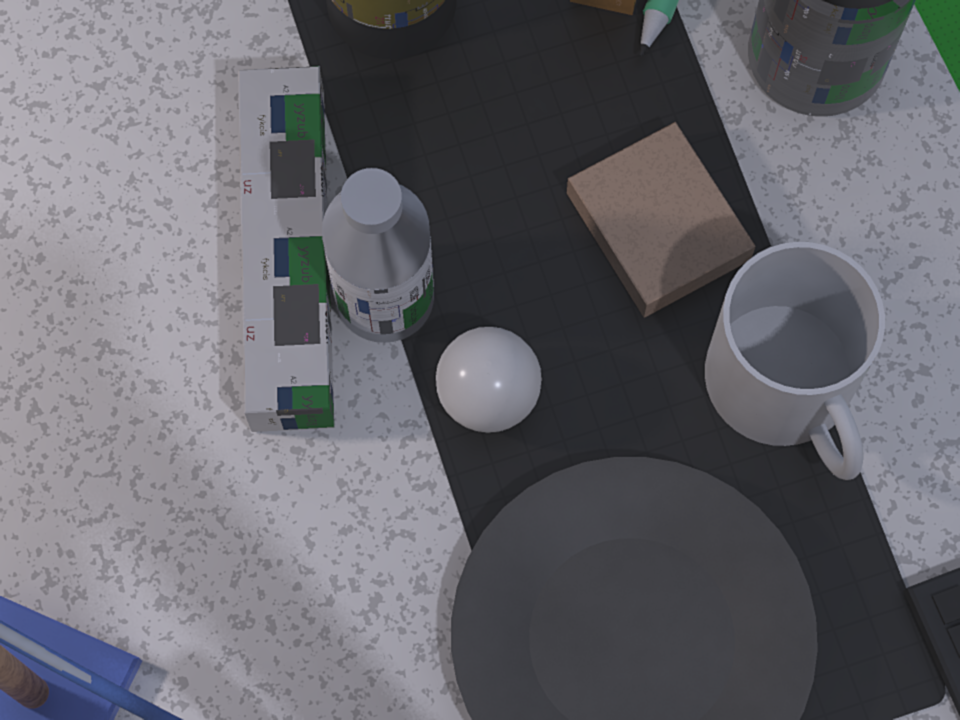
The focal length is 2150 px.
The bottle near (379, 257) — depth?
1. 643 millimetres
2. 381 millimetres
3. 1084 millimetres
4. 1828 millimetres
3
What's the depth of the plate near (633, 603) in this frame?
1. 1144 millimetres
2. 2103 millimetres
1
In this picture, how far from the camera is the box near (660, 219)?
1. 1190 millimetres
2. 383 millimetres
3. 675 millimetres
1
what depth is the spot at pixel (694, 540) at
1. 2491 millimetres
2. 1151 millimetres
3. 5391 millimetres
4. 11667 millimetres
2
